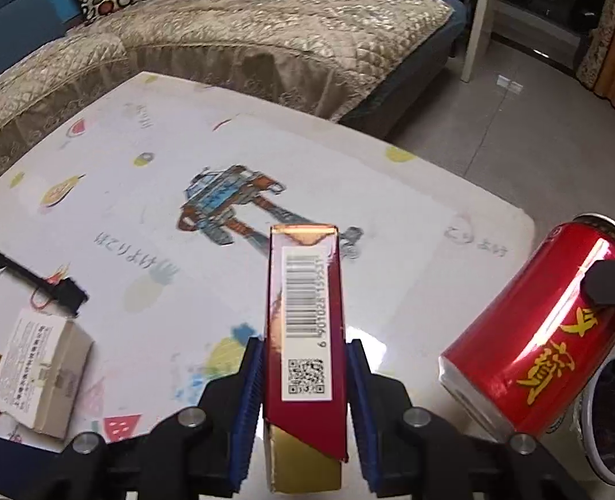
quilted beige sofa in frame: True.
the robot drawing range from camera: 33.4 cm.
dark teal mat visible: False.
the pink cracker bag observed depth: Pink cracker bag not visible.
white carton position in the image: (40, 370)
